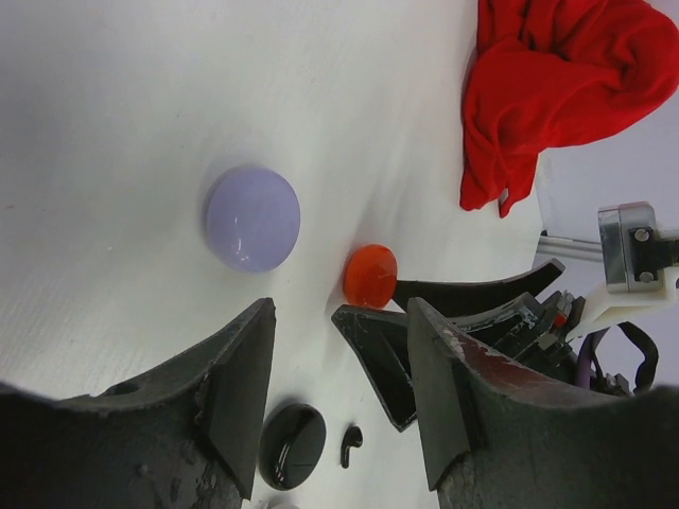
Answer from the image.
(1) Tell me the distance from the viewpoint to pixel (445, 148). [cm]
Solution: 38.2 centimeters
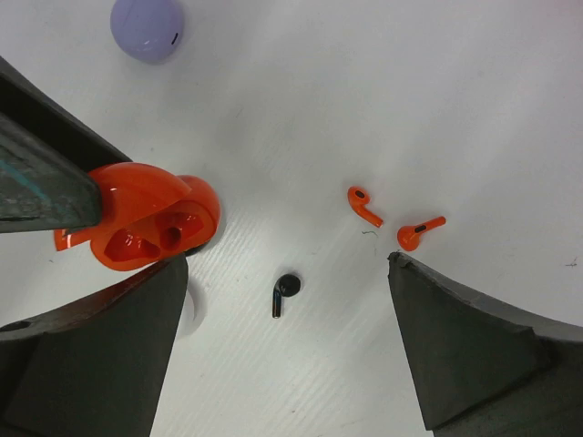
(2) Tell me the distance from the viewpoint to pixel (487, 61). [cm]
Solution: 22.3 centimeters
